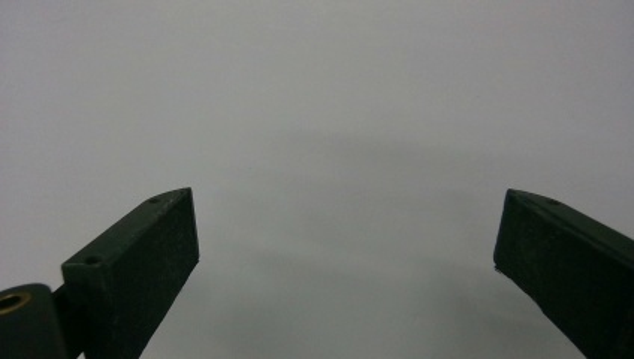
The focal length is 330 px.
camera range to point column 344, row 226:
5.0 inches.
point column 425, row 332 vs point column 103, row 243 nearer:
Point column 103, row 243.
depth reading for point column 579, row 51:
7.4 inches.
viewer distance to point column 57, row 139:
6.6 inches.
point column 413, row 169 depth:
5.6 inches.
